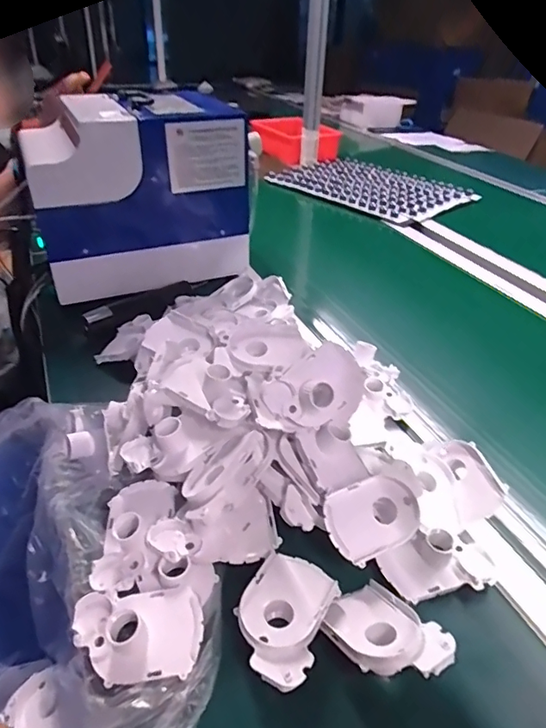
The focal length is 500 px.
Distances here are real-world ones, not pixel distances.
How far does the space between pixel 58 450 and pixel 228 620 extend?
0.919 ft

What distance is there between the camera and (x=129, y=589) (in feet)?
1.397

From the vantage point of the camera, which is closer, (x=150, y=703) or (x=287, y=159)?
(x=150, y=703)

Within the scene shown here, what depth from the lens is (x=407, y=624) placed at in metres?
0.394

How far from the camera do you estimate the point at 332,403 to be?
1.593 ft

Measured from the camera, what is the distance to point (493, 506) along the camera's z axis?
48.9cm

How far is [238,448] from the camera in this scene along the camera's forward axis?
45.0 cm

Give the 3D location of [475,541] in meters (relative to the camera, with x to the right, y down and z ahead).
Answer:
(0.192, 0.169, 0.475)

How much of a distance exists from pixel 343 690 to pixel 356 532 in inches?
4.83

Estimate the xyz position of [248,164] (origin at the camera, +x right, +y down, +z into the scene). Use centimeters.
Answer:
(-3.9, -31.3, 78.6)

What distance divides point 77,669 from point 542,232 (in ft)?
4.485

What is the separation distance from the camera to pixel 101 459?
1.749 ft

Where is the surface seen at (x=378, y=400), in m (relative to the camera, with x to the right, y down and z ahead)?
(0.131, 0.045, 0.621)

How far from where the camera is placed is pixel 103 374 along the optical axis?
2.280ft

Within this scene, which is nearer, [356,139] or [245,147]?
[245,147]

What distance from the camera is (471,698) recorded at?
38.0 centimetres

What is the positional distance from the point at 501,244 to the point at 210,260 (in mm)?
830

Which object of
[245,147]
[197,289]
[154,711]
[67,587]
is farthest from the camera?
[197,289]

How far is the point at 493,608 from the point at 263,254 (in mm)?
1284

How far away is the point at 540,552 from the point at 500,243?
3.285 ft

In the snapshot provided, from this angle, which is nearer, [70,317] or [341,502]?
[341,502]

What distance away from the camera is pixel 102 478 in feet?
1.697

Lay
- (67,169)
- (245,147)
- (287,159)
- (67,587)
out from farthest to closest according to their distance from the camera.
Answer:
(287,159), (245,147), (67,169), (67,587)
